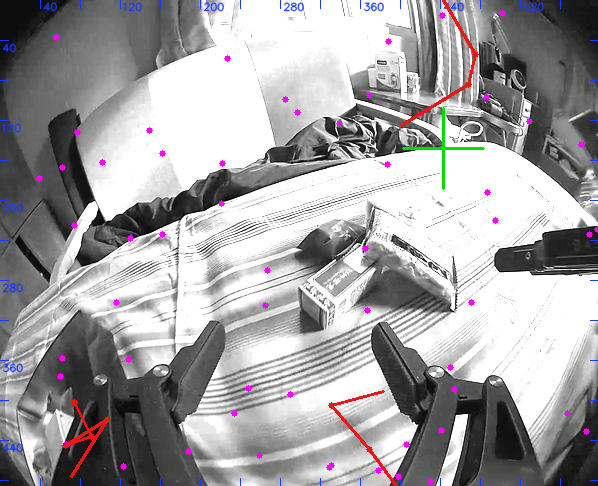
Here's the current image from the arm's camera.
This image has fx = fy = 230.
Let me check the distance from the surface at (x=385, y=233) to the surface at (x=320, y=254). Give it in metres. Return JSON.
{"answer_m": 0.074}
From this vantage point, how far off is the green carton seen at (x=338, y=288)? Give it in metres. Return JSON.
{"answer_m": 0.168}
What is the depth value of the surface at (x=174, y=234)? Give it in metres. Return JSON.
{"answer_m": 0.291}
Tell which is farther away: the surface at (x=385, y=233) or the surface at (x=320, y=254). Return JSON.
{"answer": "surface at (x=320, y=254)"}
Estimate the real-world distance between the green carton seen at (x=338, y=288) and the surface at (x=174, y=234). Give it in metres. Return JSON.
{"answer_m": 0.246}
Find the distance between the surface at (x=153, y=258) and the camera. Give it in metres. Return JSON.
{"answer_m": 0.266}
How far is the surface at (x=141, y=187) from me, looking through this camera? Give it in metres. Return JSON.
{"answer_m": 0.673}
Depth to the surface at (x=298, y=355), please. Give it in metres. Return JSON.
{"answer_m": 0.167}
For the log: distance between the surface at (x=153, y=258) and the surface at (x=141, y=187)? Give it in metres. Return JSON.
{"answer_m": 0.618}
